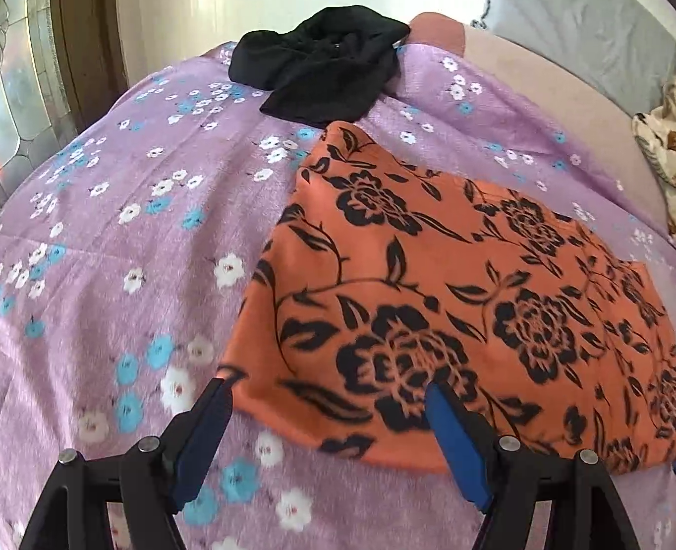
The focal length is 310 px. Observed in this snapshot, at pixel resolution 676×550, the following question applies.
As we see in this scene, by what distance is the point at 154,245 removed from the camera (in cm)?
20.4

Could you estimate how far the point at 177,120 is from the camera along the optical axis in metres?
0.345

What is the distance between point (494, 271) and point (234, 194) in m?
0.220

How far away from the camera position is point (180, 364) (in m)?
0.149

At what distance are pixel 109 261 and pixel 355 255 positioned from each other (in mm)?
189

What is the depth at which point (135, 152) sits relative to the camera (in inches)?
11.69

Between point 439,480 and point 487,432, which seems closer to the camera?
point 487,432

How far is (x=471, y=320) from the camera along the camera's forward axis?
0.172 metres

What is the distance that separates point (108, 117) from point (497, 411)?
2.120ft

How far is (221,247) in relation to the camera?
209 millimetres

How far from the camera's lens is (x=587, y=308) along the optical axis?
191 mm

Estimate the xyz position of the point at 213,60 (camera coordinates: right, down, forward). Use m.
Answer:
(-0.259, -0.474, 0.498)

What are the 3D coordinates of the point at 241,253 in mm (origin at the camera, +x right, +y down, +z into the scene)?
(-69, -16, 209)

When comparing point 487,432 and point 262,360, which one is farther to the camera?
point 262,360

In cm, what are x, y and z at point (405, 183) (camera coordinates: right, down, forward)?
(5.9, -8.1, 25.6)

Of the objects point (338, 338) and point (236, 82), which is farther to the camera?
point (236, 82)

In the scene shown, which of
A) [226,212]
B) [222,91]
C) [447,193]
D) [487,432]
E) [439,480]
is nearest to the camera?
[487,432]

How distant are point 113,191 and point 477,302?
34.7 centimetres

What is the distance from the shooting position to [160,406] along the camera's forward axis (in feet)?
0.432

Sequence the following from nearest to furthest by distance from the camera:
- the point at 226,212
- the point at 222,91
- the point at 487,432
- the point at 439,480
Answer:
1. the point at 487,432
2. the point at 439,480
3. the point at 226,212
4. the point at 222,91

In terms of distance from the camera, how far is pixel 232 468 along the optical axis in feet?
0.393

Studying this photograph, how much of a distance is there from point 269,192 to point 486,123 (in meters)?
0.395

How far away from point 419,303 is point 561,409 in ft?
0.389
